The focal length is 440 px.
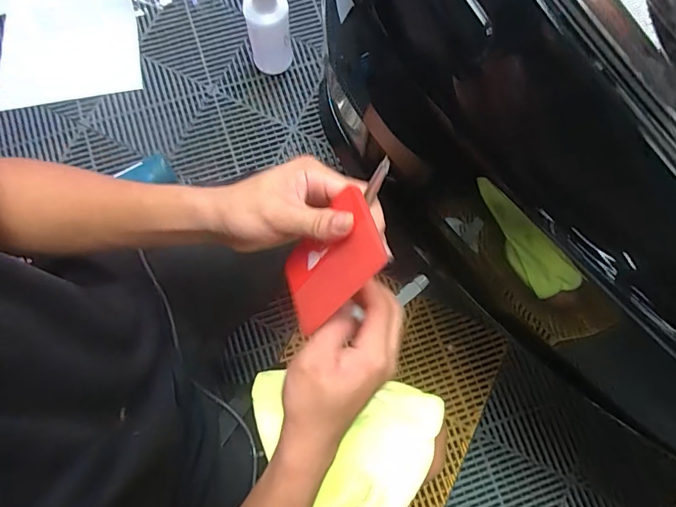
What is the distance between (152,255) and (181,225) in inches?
9.58

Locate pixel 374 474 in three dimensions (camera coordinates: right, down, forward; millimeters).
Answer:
(44, 271, 535)

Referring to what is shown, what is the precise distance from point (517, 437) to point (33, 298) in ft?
2.71

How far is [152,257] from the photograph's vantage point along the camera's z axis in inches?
22.56

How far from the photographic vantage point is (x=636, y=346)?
723 millimetres

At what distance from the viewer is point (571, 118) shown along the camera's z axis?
2.270 feet

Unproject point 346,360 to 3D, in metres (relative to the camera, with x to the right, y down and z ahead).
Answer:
(0.007, 0.081, 0.329)

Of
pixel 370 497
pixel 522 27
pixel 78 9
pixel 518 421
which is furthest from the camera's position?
pixel 78 9

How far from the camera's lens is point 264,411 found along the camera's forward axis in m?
0.56

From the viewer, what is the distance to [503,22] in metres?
0.64

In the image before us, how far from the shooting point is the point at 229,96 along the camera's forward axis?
0.95m

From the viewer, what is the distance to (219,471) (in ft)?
1.65

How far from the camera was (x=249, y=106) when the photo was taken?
3.102 feet

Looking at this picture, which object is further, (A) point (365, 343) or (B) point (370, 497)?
(B) point (370, 497)

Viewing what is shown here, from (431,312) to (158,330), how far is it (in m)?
0.55

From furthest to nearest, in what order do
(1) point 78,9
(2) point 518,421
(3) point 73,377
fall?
(1) point 78,9 > (2) point 518,421 > (3) point 73,377

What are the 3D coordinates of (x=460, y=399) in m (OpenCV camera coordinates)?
(0.238, 0.283, 0.845)

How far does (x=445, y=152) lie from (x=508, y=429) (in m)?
0.54

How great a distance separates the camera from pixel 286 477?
0.33 meters

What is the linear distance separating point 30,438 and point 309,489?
0.638ft

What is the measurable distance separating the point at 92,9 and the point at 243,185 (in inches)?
39.48

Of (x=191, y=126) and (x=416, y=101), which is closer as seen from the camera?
(x=416, y=101)

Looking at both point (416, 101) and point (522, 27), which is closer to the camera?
point (522, 27)
